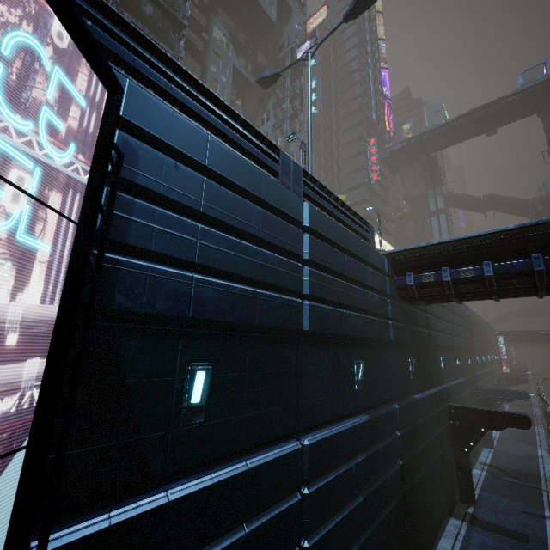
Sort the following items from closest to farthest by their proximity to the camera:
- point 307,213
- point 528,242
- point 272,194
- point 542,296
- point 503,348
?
1. point 272,194
2. point 307,213
3. point 528,242
4. point 542,296
5. point 503,348

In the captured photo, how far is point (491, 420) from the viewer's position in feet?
48.9

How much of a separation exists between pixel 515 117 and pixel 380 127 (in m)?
18.7

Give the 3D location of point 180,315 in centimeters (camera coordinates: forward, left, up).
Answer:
(430, 147, -64)

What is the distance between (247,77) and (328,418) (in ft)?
112

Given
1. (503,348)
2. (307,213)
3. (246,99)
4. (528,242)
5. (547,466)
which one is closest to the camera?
(307,213)

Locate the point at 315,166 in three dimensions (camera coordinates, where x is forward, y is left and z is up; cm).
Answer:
(5281, -784, 2088)

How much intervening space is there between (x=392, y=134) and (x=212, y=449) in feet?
204

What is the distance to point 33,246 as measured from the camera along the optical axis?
3.08m

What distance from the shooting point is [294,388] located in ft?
21.0

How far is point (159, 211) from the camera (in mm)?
4293

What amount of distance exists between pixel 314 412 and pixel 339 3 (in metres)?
80.3

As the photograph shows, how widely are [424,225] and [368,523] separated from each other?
224 ft

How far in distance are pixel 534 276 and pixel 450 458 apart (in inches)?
489

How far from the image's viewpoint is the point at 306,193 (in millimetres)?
8438

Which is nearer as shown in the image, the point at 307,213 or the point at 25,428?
the point at 25,428

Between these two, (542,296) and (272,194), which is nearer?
(272,194)

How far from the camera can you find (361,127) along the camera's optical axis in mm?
47656

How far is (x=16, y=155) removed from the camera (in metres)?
3.09

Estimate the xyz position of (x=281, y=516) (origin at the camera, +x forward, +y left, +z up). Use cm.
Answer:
(525, -12, -461)

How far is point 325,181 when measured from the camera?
51.2 metres

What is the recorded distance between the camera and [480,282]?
34.7 feet

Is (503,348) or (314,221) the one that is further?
(503,348)
